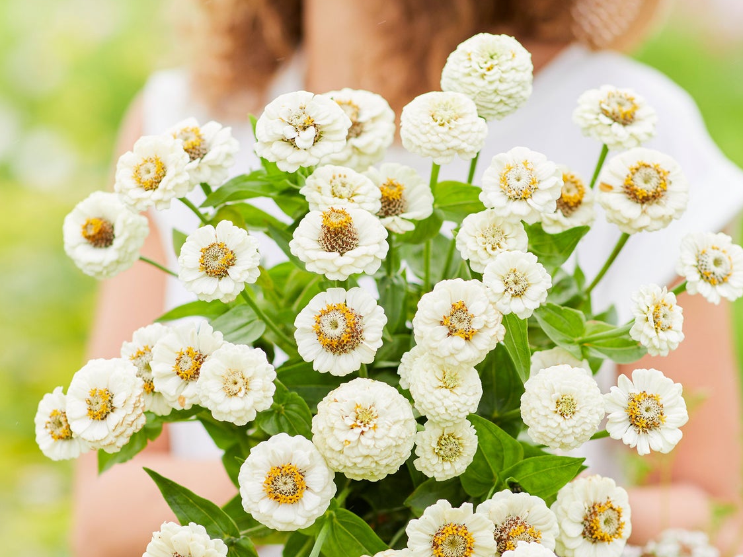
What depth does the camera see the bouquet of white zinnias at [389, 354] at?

Around 33.0 inches.

